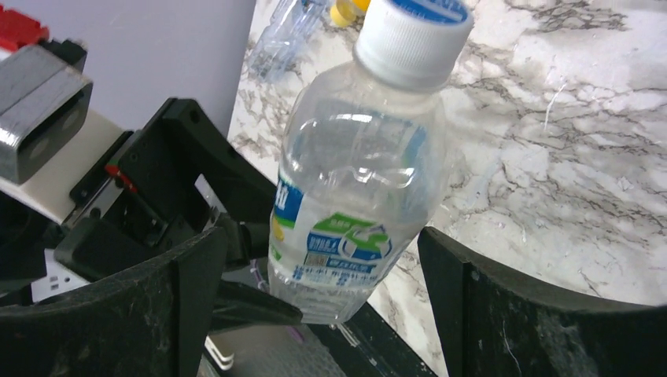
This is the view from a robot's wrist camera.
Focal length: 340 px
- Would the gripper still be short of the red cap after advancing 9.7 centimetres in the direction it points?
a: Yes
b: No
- b
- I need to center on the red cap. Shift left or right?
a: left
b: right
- a
